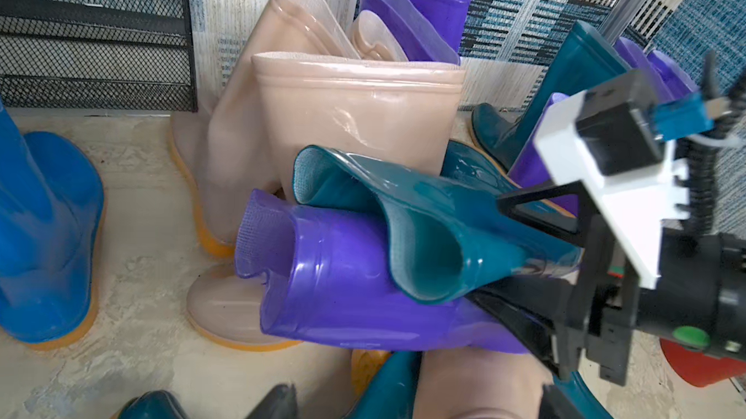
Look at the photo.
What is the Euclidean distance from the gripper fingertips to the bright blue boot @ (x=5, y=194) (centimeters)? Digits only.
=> 29.2
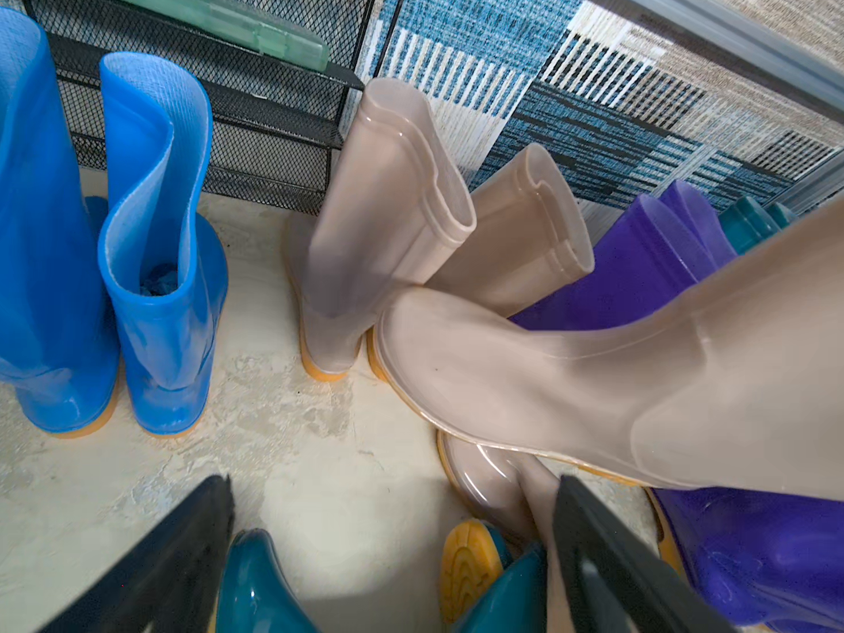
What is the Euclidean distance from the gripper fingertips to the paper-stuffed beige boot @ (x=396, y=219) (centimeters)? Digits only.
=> 22.2
